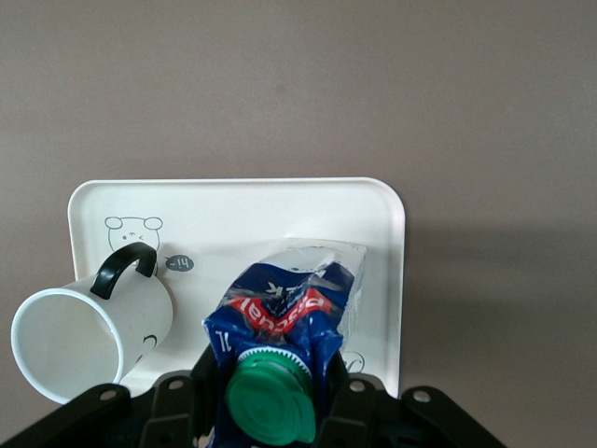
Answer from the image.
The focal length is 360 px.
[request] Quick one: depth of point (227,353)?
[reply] about 13.1 cm
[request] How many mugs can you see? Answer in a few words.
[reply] Just one mug
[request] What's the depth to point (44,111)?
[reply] about 33.8 cm
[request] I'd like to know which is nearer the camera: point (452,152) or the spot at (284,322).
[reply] the spot at (284,322)
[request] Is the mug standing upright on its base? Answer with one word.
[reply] No
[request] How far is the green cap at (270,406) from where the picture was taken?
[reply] about 11.8 cm
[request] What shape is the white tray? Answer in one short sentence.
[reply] The tray is a rectangle with rounded corners.
